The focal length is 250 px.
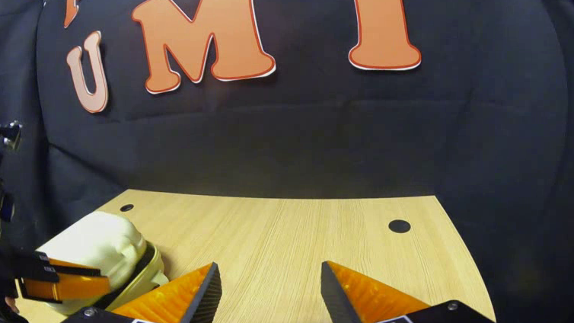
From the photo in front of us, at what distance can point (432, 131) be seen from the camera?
51.0cm

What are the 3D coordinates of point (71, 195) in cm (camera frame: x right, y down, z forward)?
(-100.8, 18.2, 81.3)

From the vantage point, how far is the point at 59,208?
31.54 inches

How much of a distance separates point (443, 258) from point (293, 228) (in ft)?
1.18

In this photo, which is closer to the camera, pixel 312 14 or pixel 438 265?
pixel 438 265

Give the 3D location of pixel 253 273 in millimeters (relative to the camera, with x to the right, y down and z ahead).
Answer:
(-61, 251, 436)

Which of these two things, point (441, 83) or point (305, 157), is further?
point (305, 157)

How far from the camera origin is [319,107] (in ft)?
1.75

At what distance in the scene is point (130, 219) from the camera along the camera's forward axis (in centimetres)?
63.6

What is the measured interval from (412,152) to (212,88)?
0.51m

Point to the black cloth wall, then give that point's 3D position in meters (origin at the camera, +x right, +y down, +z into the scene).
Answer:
(308, 131), at (0.051, -0.079, 0.570)

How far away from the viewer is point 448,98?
46.2cm

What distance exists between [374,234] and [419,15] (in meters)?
0.56

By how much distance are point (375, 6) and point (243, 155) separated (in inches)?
20.65

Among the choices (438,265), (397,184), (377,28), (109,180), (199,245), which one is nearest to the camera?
(438,265)

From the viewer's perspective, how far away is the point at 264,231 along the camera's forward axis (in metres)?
0.56

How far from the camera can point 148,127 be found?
640mm

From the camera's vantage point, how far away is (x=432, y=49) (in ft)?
1.36
